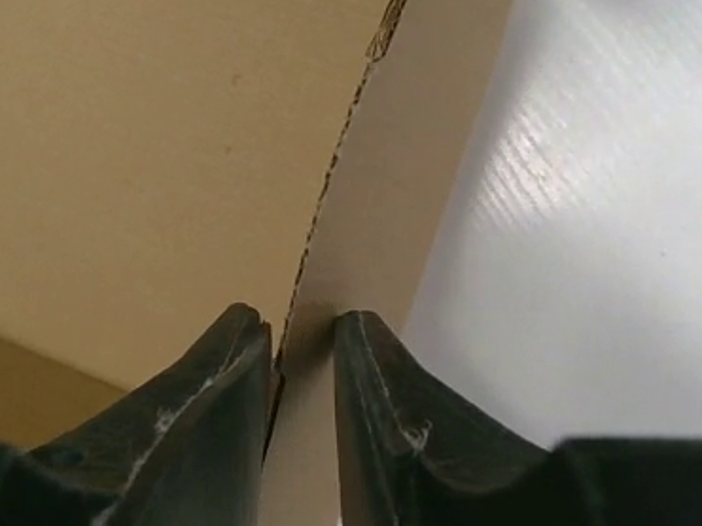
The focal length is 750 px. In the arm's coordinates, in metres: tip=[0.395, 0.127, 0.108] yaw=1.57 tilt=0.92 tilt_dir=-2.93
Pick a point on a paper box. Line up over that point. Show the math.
Paper box: at (93, 67)
Where the gripper would land: (382, 294)
Error right in the image ≈ -0.102 m
Error up in the image ≈ 0.079 m
Image right, in the arm's axes = (cos(yaw), sin(yaw)) = (cos(1.57), sin(1.57)) = (0.001, 1.000)
Image up, in the arm's axes = (-sin(yaw), cos(yaw)) = (-1.000, 0.001)
Move = error right × image right + error up × image up = -0.102 × (0.001, 1.000) + 0.079 × (-1.000, 0.001) = (-0.079, -0.102) m
Target = tip + move = (0.395, 0.127) + (-0.079, -0.102) = (0.316, 0.025) m
Distance to move = √((-0.079)² + (-0.102)²) = 0.129 m
Lined up already (within 0.02 m)? 0.129 ≥ 0.02, so no
